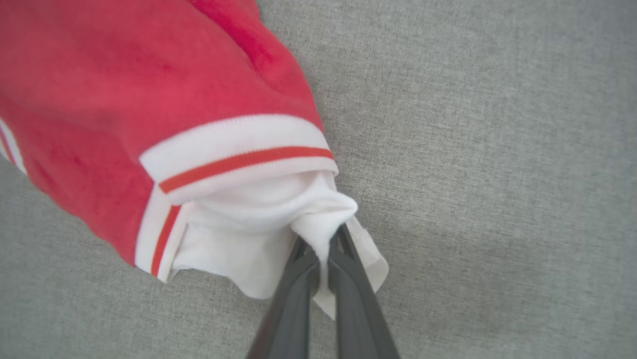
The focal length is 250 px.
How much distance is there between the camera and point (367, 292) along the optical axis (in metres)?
0.063

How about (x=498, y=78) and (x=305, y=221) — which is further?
(x=498, y=78)

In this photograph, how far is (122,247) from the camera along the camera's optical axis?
0.348ft

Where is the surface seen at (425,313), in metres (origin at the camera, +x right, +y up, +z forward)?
(0.049, -0.062, 0.113)

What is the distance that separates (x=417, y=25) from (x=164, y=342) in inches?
7.94

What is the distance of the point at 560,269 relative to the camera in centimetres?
11.2

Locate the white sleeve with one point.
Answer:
(249, 240)

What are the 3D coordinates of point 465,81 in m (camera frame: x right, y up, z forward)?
(0.073, 0.048, 0.122)

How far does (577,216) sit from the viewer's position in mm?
114

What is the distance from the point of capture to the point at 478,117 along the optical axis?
0.119 m

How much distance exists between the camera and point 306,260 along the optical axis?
0.076 metres

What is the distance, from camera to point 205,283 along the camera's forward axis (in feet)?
0.383

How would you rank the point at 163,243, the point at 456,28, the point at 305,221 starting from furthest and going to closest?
the point at 456,28, the point at 163,243, the point at 305,221

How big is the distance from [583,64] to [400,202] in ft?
0.408

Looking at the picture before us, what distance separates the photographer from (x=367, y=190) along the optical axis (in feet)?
0.383

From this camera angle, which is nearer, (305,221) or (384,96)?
(305,221)

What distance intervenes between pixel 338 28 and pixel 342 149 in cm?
6.4

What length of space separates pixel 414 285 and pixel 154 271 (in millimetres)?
117
